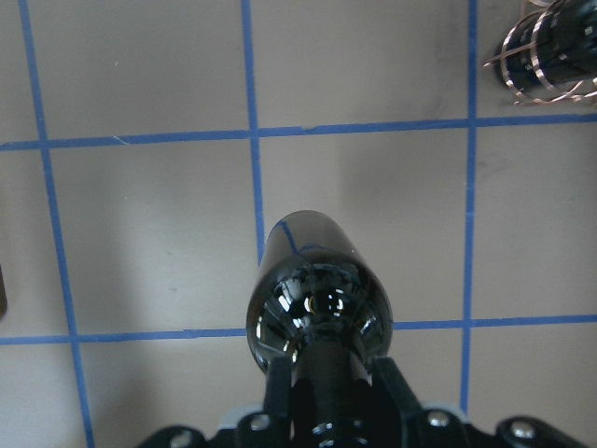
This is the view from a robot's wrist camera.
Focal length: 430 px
### In three-dimensional space, how far apart are the spot at pixel x=22, y=63 and the spot at pixel x=156, y=370 in centimeters?
38.9

### In three-dimensional space, how far apart are the spot at pixel x=387, y=38 and the spot at pixel x=382, y=165 in centimeters?
13.6

### In three-dimensional space, how far apart are the spot at pixel x=229, y=337 and the spot at pixel x=185, y=217 in centimeters?
15.7

### am i right that the spot at pixel x=156, y=370 is further from camera than the spot at pixel x=387, y=38
(Y/N)
Y

